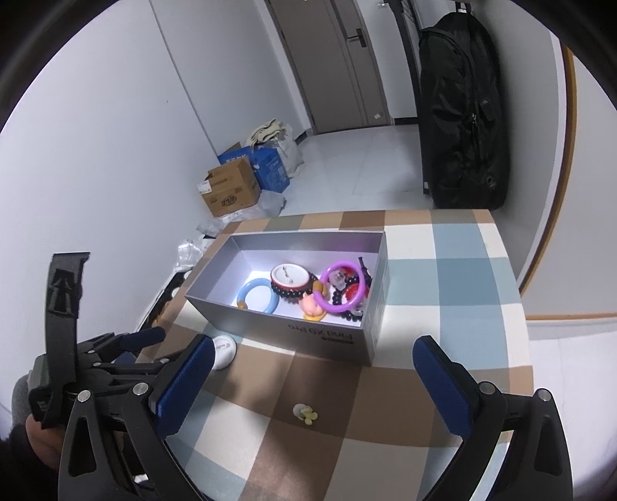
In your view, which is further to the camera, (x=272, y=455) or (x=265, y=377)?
(x=265, y=377)

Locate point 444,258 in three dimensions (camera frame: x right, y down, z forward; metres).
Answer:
(0.142, -0.011, 0.234)

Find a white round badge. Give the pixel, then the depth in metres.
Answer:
(225,349), 0.226 metres

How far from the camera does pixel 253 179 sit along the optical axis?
1167mm

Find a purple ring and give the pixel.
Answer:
(341, 287)

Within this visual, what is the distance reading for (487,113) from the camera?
9.97 inches

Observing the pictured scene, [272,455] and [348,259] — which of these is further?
[348,259]

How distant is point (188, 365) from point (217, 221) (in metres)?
1.181

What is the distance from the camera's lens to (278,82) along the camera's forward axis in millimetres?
1749

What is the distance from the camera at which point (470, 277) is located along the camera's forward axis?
0.671 ft

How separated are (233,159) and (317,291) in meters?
1.299

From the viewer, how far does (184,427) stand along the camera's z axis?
17.2cm

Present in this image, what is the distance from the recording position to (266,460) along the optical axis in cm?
14.0

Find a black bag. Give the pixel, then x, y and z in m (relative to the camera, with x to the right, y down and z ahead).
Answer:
[463,116], at (0.248, -0.254, 0.279)

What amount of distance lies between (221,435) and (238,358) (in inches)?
3.24

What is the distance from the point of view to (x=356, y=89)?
72.22 inches

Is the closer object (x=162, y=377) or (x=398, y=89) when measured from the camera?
(x=162, y=377)

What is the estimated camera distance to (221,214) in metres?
1.169

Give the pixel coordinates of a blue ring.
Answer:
(257, 295)

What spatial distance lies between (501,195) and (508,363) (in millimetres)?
379

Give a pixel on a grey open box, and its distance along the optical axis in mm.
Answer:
(282, 320), 165 mm

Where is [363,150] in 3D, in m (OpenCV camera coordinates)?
(0.369, -0.894, 1.633)
